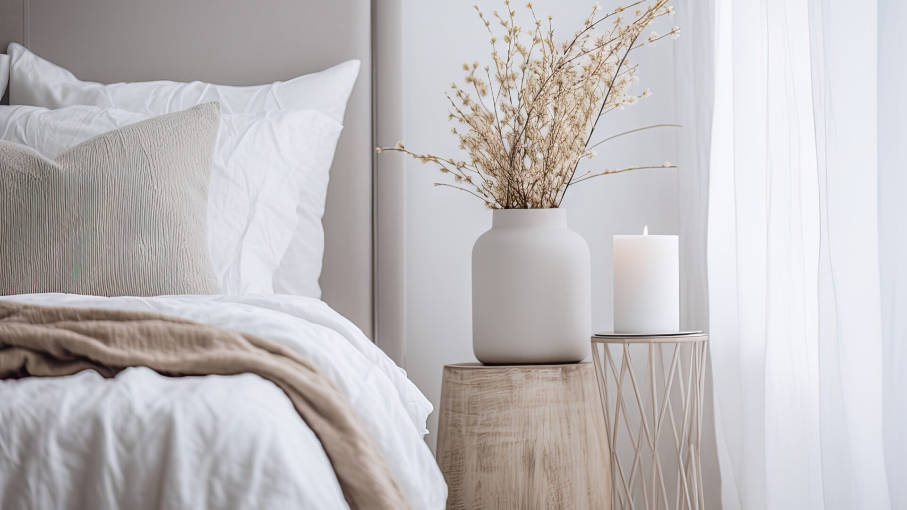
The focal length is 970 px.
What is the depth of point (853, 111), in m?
1.272
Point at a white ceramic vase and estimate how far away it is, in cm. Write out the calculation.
Position in the image: (531, 290)
Edge pixels: (531, 208), (531, 361)
Apparent span = 361 - 208 = 153 px
Physical span ≈ 25.2 cm
Distance from the camera = focal length × physical span / apparent span = 970 × 25.2 / 153 = 159.8 cm
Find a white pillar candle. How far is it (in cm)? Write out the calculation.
Position in the image: (646, 284)
Edge pixels: (646, 227), (647, 332)
Apparent span = √((647 - 646)² + (332 - 227)²) = 105 px
Physical span ≈ 17.6 cm
Distance from the camera = focal length × physical span / apparent span = 970 × 17.6 / 105 = 162.6 cm
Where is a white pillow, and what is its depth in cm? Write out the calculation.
Position in the image: (190, 94)
Edge pixels: (10, 46), (326, 182)
Apparent span = √((326 - 10)² + (182 - 46)²) = 344 px
Physical span ≈ 66.0 cm
Distance from the camera = focal length × physical span / apparent span = 970 × 66.0 / 344 = 186.1 cm
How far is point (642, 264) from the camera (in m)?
1.614
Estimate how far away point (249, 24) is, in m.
1.985
